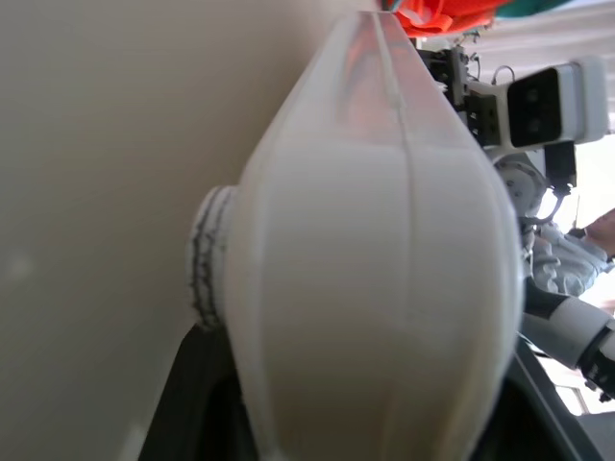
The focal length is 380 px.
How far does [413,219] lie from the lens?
0.066 m

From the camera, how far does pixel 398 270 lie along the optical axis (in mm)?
64

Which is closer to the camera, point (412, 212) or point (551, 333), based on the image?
point (412, 212)

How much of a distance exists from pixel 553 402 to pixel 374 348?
3.2 centimetres

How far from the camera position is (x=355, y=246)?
6.4cm

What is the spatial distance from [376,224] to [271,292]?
2.1 cm

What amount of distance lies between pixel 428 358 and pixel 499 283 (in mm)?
17

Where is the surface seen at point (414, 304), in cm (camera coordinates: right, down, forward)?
(1.8, 1.2, 6.3)

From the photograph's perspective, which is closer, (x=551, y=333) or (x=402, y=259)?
(x=402, y=259)

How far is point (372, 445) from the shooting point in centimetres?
7.0

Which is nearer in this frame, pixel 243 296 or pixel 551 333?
pixel 243 296

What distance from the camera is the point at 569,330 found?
0.361m

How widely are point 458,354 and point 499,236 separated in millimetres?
21

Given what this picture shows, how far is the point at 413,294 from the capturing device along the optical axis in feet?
0.208

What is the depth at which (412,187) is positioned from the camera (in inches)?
2.68

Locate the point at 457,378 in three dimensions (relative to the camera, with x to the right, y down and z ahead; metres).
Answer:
(0.026, 0.026, 0.065)

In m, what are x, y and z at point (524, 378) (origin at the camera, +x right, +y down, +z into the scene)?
(0.039, 0.027, 0.068)

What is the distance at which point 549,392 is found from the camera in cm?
6.6

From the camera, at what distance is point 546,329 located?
0.373m

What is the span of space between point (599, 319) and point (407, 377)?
39.5cm
